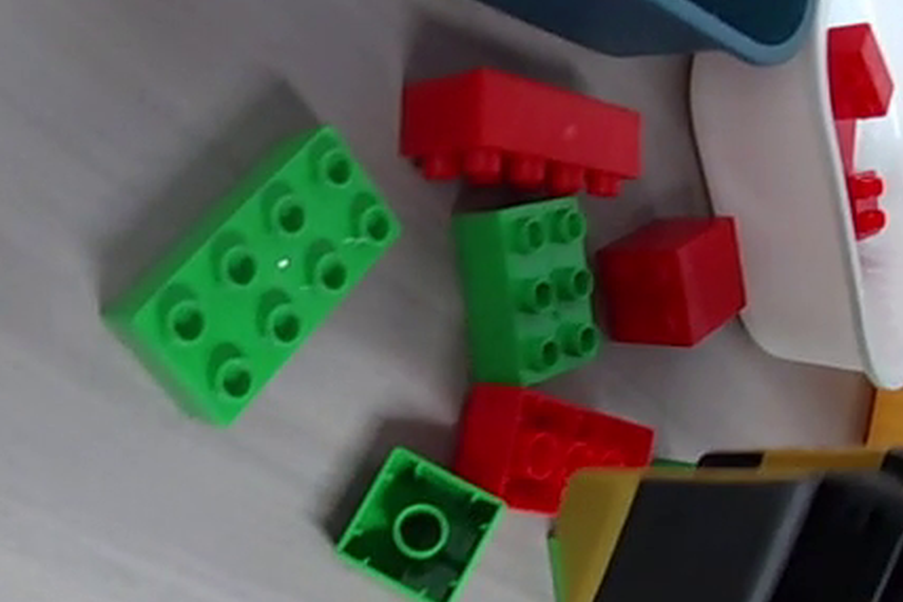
open gripper how much for the green brick at x=271, y=262? Tell me briefly. Answer: Looks like 0.034 meters.
How long is the green brick at x=271, y=262 from one end to the other? Tell me briefly. Answer: Roughly 0.065 meters at its longest.
